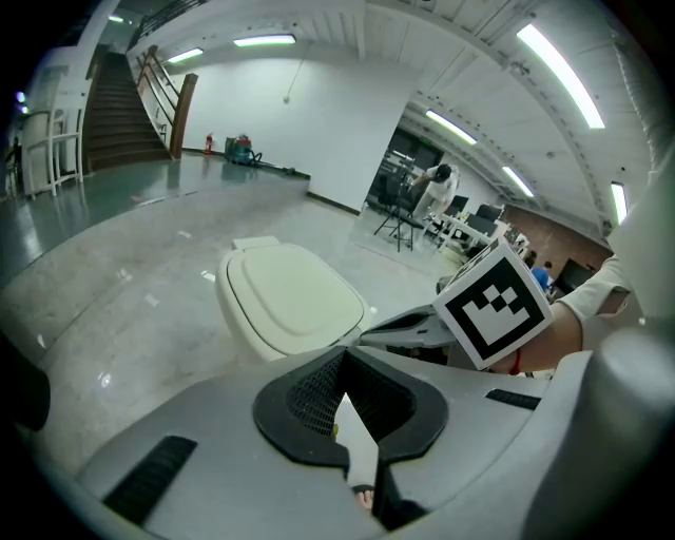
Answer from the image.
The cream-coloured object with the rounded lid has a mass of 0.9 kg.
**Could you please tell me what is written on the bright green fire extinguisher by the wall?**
The fire extinguisher by the wall is actually red, not green, and no writing on it is legible.

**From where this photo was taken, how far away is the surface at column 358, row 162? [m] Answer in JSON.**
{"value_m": 2.34}

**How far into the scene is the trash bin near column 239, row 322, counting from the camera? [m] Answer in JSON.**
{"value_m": 0.17}

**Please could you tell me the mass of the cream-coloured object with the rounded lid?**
The cream-coloured object with the rounded lid has a mass of 0.9 kg.

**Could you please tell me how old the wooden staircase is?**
Can't tell from the photo.

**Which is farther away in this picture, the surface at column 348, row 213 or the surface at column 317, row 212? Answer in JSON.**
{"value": "surface at column 348, row 213"}

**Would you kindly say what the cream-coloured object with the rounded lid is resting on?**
It appears to be resting on the shiny grey floor.

